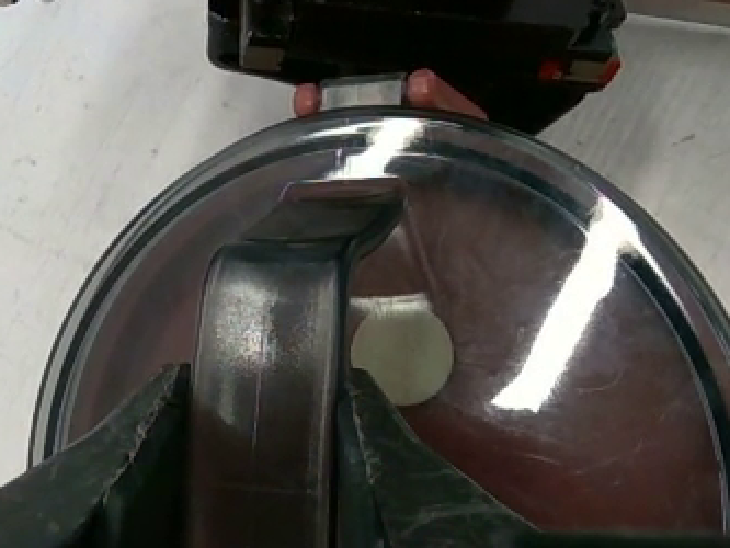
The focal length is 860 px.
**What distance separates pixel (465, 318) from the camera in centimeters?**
16.4

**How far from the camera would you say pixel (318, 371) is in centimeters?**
12.2

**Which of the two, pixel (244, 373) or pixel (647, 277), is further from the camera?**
pixel (647, 277)

